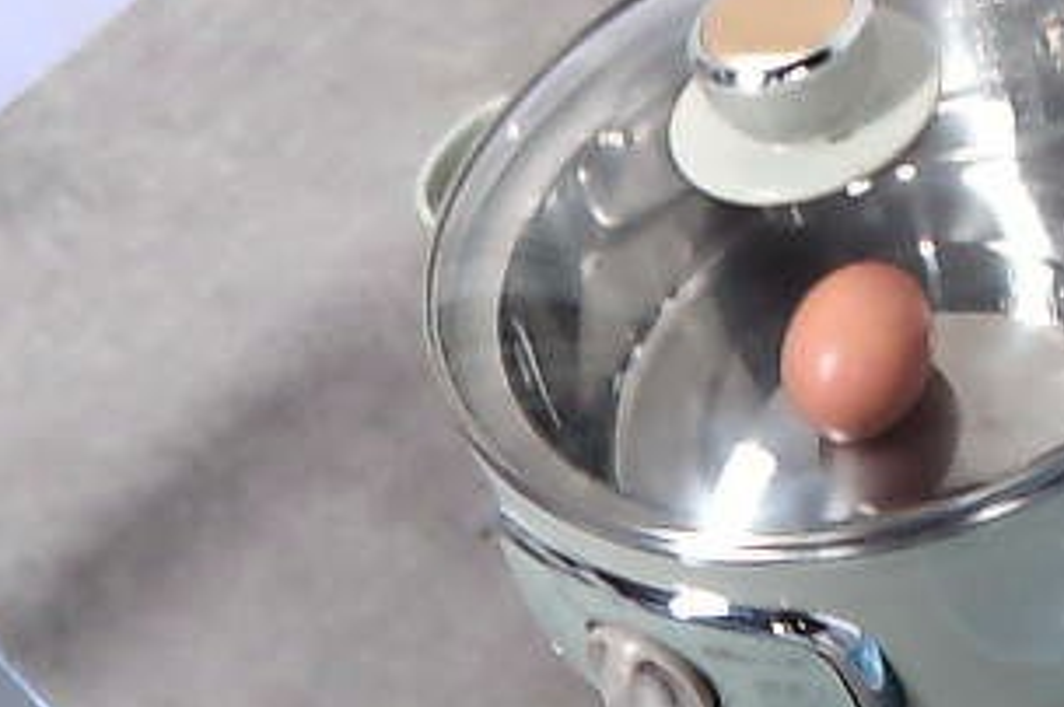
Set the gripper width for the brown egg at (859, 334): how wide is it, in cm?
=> 4.1 cm.
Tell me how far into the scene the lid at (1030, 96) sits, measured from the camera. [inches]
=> 17.7 in.
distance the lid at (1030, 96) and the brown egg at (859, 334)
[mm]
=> 86 mm.
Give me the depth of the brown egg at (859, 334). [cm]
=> 43.8 cm.
